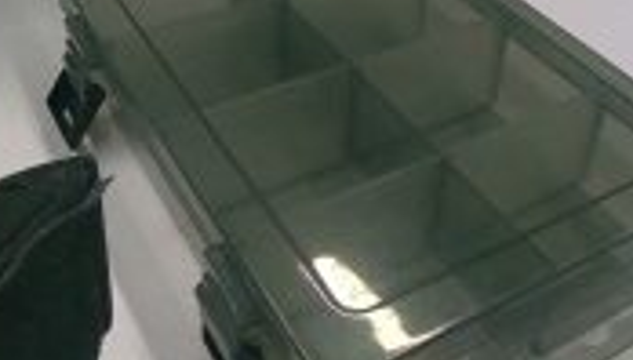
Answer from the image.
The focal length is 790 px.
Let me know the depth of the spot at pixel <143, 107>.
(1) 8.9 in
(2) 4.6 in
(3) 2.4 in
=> (1) 8.9 in
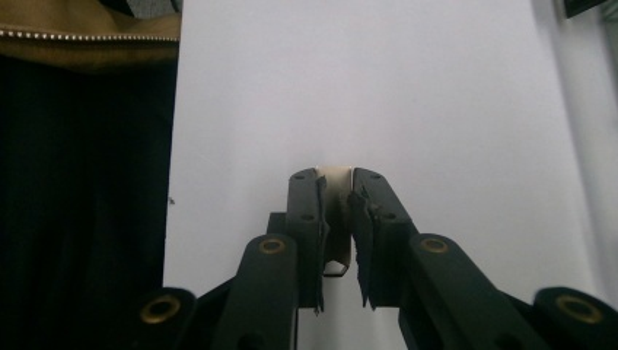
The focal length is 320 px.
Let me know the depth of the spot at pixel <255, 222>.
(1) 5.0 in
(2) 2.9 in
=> (1) 5.0 in
